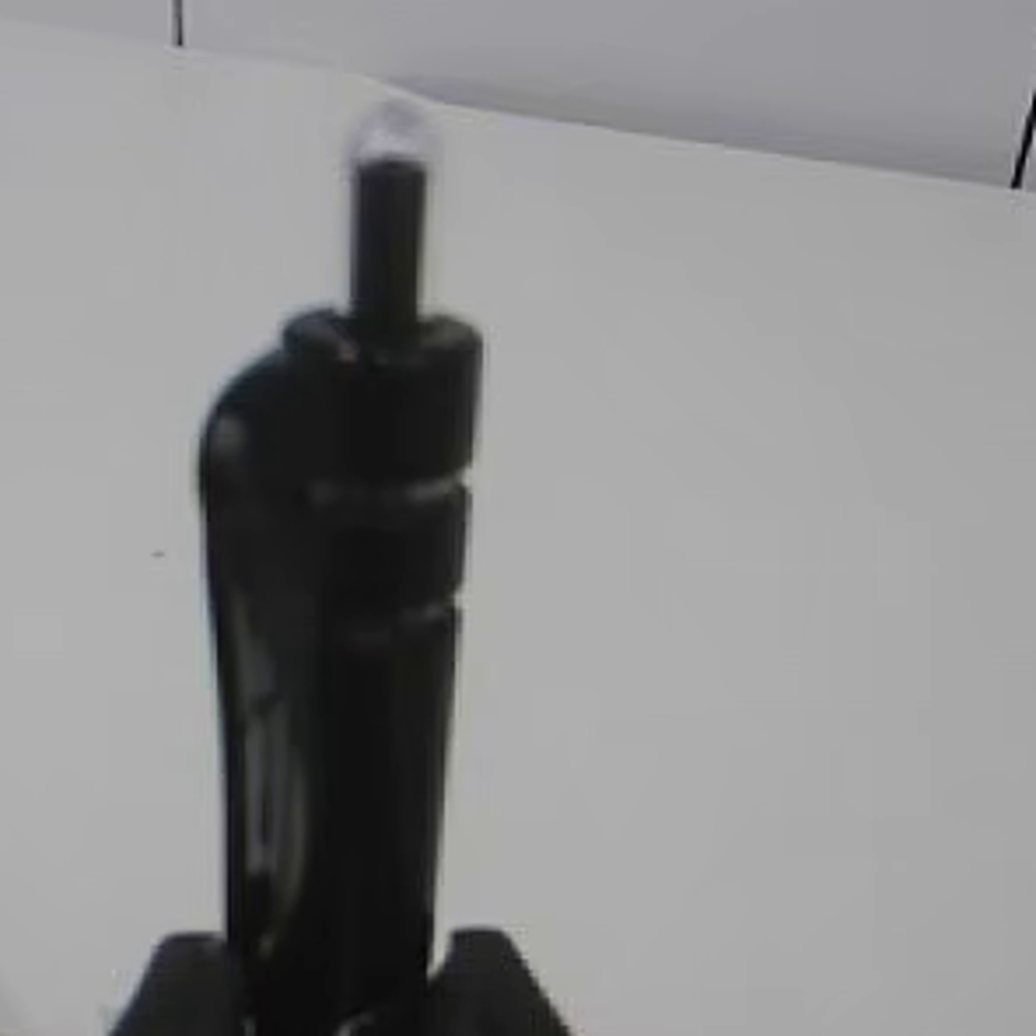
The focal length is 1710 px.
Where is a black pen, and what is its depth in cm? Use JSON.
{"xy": [337, 446], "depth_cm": 9.2}
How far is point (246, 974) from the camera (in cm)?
10.8
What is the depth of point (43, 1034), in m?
0.323
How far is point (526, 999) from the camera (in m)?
0.105
